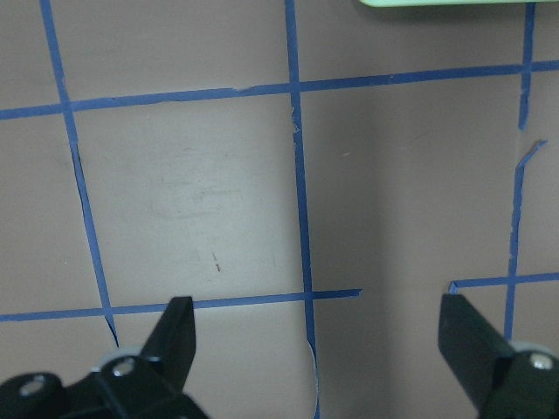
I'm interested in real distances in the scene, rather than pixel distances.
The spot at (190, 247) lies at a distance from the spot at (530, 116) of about 0.39 metres.
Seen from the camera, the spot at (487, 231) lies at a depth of 0.46 metres.
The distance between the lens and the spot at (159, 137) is 0.43 metres.
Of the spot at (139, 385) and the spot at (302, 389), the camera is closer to the spot at (139, 385).
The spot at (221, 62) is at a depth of 0.42 metres.
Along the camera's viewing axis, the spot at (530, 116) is 0.43 metres out.
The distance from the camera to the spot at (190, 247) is 0.47 metres.
